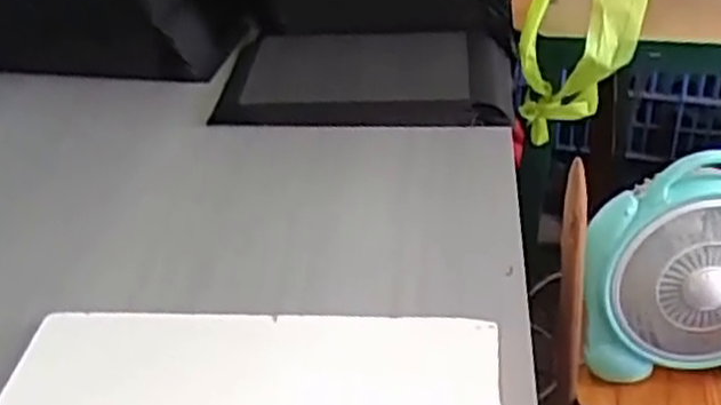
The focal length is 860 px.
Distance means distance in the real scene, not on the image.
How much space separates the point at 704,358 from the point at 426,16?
0.459m

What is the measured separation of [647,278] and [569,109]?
0.669 ft

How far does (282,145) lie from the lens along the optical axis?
0.786 m

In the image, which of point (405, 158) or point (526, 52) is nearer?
point (405, 158)

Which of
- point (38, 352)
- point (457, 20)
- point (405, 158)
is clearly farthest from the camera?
point (457, 20)

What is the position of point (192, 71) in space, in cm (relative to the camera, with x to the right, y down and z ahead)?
(-17.3, -13.4, 89.0)

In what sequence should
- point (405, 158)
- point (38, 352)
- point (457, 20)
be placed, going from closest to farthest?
point (38, 352)
point (405, 158)
point (457, 20)

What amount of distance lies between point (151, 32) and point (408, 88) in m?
0.279

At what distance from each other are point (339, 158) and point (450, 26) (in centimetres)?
20.2

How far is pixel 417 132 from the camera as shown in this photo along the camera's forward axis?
31.25 inches

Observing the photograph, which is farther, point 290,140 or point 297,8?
point 297,8

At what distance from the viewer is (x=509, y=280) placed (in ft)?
2.005

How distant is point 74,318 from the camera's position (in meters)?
0.585

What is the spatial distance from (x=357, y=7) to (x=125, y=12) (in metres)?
0.228

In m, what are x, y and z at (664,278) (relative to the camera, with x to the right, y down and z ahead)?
(0.301, 0.075, 0.858)

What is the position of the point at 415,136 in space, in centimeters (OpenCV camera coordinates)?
(5.0, -6.0, 79.5)

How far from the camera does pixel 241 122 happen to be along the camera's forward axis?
0.809 m

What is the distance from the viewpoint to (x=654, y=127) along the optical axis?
66.95 inches

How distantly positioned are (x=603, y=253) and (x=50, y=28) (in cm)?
60.1

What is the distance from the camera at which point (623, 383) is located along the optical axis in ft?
3.008

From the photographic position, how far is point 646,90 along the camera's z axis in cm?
158.7

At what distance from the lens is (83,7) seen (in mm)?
852

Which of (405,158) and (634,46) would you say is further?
(634,46)
